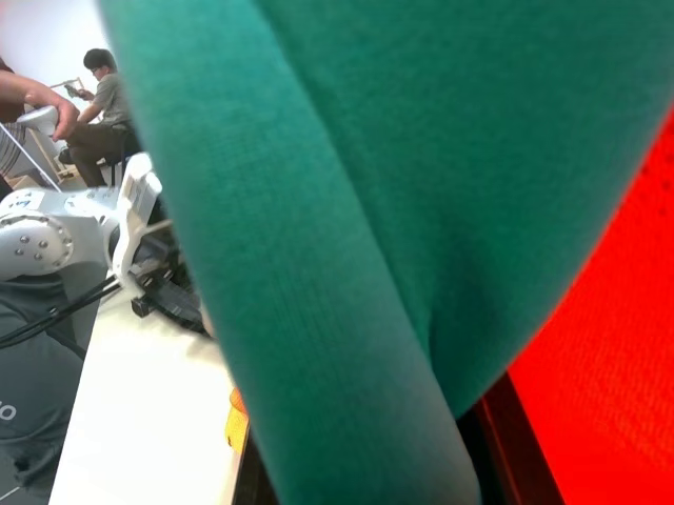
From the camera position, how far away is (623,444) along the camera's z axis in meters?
0.13

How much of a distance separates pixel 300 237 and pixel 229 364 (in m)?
0.02

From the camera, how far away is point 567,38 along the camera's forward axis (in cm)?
4.9

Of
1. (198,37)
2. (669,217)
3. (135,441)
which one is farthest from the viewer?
(135,441)

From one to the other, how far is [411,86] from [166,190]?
32 mm

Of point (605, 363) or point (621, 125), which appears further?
point (605, 363)

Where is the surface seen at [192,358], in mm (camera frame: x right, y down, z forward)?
(-101, 77, 300)

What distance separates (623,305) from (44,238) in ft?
1.15

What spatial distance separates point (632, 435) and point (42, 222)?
0.36m

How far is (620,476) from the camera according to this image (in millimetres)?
136

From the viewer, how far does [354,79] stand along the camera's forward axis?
0.05 meters

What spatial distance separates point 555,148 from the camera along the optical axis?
0.173 feet

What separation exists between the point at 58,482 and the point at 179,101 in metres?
0.28

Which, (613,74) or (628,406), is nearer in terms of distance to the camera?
(613,74)

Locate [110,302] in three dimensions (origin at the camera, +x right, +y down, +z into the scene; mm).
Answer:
(-191, 43, 355)

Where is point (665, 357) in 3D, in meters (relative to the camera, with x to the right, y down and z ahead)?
(0.099, 0.031, 0.122)

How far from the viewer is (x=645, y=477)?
0.13 m

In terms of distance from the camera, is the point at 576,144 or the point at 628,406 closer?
the point at 576,144

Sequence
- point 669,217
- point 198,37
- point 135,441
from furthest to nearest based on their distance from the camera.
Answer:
1. point 135,441
2. point 669,217
3. point 198,37

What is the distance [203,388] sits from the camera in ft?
0.91

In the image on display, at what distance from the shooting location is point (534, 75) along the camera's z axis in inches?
1.99

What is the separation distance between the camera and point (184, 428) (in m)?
0.25

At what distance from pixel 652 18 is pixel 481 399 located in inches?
2.15
